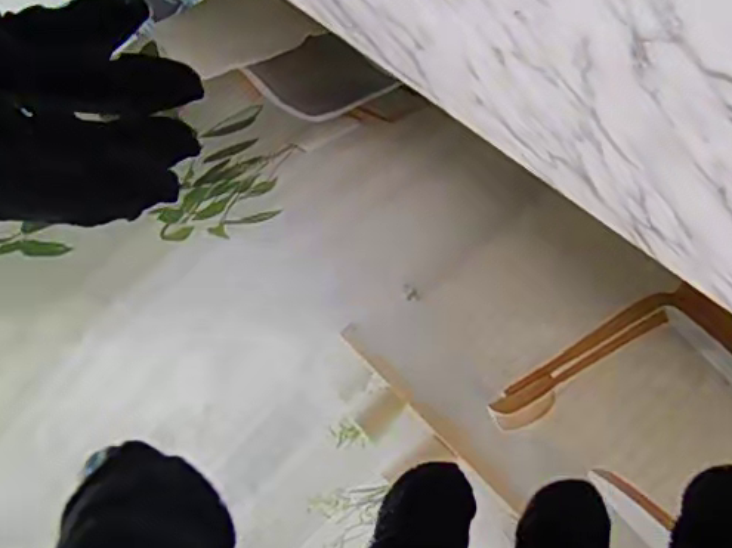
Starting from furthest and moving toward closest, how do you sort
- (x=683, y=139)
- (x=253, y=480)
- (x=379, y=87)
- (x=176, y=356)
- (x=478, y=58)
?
(x=379, y=87)
(x=176, y=356)
(x=253, y=480)
(x=478, y=58)
(x=683, y=139)

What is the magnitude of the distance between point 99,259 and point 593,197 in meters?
0.496

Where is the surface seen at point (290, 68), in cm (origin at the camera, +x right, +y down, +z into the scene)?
(-7.6, -22.0, 95.6)

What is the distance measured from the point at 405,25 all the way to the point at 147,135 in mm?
281

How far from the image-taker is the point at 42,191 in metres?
0.278

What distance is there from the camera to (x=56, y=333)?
77.9 centimetres

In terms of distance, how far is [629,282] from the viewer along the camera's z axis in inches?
22.79

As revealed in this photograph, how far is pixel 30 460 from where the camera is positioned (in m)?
0.719

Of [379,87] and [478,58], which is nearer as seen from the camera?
[478,58]

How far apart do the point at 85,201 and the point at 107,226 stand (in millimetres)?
572

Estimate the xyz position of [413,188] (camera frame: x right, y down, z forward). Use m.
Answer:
(0.043, -0.070, 0.706)

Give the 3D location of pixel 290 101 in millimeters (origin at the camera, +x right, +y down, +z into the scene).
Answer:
(-74, -178, 917)

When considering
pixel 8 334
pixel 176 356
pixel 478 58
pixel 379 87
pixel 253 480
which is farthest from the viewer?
pixel 379 87

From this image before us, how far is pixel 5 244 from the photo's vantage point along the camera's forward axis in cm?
87.2

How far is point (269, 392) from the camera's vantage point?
2.141ft

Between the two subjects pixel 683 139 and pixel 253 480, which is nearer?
pixel 683 139

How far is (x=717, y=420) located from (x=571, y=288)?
0.482 feet

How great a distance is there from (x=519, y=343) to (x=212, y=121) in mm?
502

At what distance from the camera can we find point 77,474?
689 mm

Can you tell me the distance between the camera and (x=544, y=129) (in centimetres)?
46.5

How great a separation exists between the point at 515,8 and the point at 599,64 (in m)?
0.049

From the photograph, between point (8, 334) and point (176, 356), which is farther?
point (8, 334)

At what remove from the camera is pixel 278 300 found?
0.694 meters
